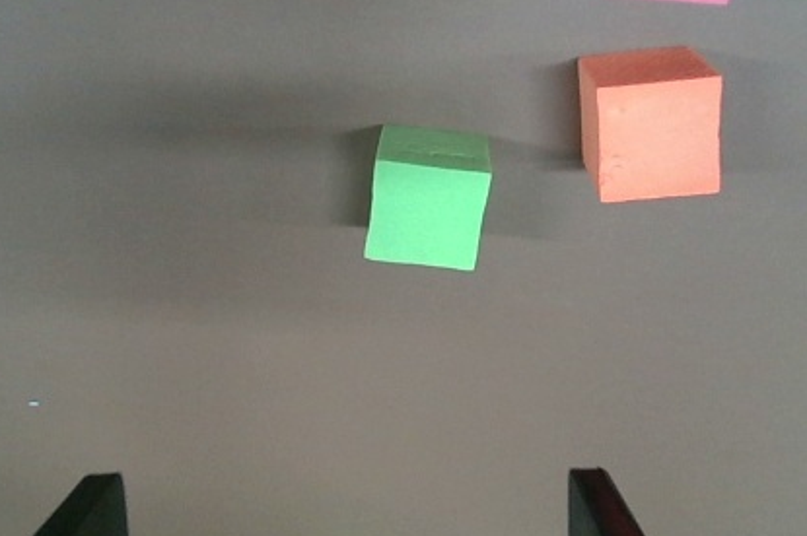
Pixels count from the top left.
Were the photo reflected across its vertical midline, where would the orange block near (652,101) end up, right or left?
Answer:
Left
Which way, left or right, should the orange block near (652,101) be pushed, as seen from the camera, to bring it to the middle of the picture?
Answer:
Left
